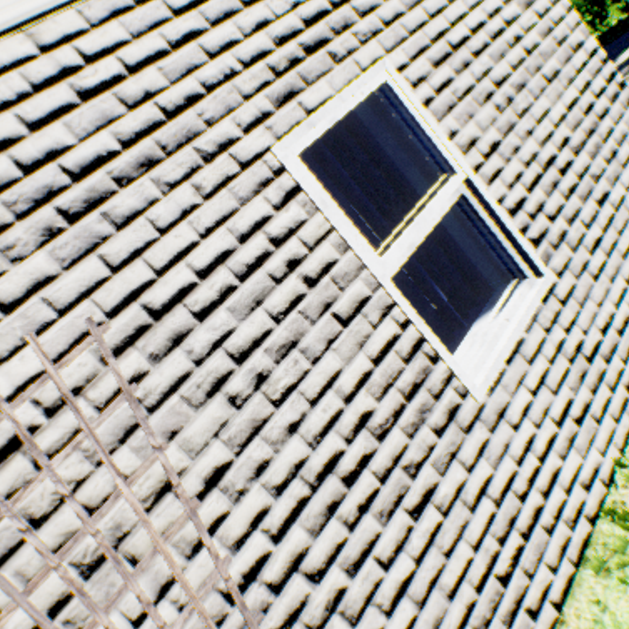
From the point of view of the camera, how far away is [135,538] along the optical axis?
174cm

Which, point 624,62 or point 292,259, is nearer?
point 292,259

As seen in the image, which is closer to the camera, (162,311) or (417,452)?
(162,311)

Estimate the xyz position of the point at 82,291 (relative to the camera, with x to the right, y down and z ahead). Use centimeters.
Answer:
(-84, -8, 183)

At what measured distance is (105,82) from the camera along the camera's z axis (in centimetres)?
206

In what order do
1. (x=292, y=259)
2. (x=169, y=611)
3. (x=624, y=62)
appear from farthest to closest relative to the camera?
(x=624, y=62) → (x=292, y=259) → (x=169, y=611)

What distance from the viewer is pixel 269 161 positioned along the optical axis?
2.42 meters

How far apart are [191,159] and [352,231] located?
83 cm

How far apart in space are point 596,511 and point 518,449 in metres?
0.63

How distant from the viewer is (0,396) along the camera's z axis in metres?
1.58

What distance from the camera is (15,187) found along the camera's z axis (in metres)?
1.78

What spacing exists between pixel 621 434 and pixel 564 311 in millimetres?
779

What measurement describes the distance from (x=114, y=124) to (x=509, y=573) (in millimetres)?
2660

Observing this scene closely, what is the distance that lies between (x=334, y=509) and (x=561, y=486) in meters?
1.42

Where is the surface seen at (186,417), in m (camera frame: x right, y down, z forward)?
(-0.49, 0.39, 1.93)

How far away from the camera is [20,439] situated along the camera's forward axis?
1.61 meters

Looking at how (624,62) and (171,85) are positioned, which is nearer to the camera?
(171,85)

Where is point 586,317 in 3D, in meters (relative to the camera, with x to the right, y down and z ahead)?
(1.59, 0.02, 3.44)

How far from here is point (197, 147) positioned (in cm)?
223

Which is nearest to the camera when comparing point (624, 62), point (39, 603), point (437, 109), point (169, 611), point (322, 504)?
point (39, 603)

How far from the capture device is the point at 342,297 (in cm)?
247

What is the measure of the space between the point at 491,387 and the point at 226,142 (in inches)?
70.2

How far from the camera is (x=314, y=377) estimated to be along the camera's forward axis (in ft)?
7.50
